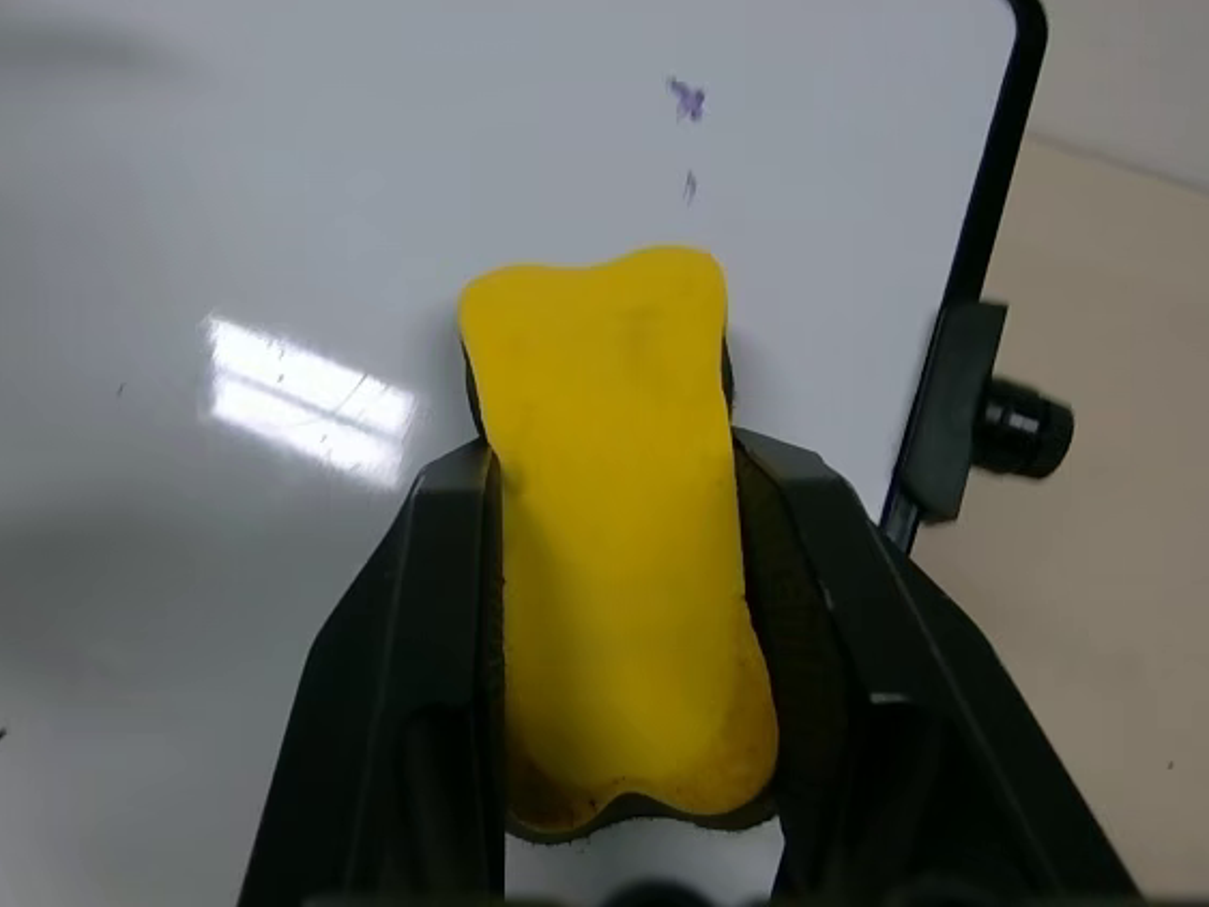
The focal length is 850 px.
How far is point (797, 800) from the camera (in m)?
0.074
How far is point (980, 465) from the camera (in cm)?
13.0
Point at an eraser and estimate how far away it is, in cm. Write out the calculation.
Pixel: (617, 521)
Endpoints: (592, 265), (646, 797)
Size in the image = sqrt((646 - 592)**2 + (797 - 265)**2) = 535 px
Real size ~ 6.3 cm
Depth = focal length * real size / size in the image = 850 * 6.3 / 535 = 10.0 cm
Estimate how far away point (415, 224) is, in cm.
13.8
